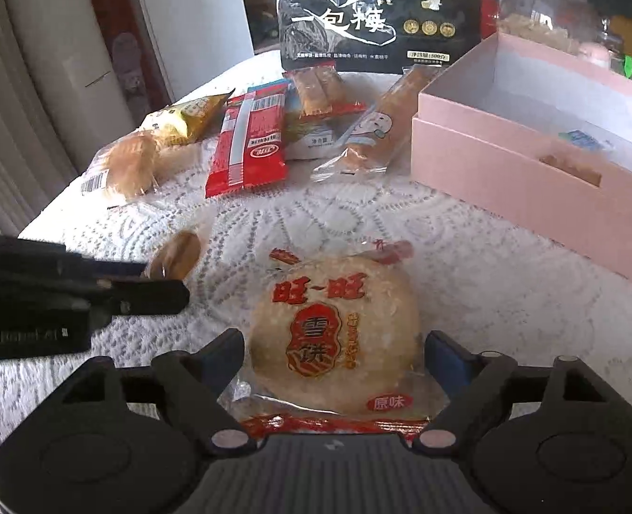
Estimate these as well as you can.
> Depth of the spot at column 96, row 149 from the viewer?
[1] 570 mm
[2] 1242 mm
[3] 2706 mm
[4] 262 mm
[2] 1242 mm
> Could you estimate how far the spot at column 360, row 14 is from the camera?
[1] 326 mm
[2] 197 mm
[1] 326 mm
> how far is it the spot at column 104, row 213 to the spot at column 66, row 107
[1] 4573 mm
[2] 8643 mm
[3] 1280 mm
[4] 2419 mm
[3] 1280 mm
> Work out which of the spot at column 356, row 399 and the spot at column 66, row 107 is closer to the camera.
[1] the spot at column 66, row 107
[2] the spot at column 356, row 399
[2] the spot at column 356, row 399
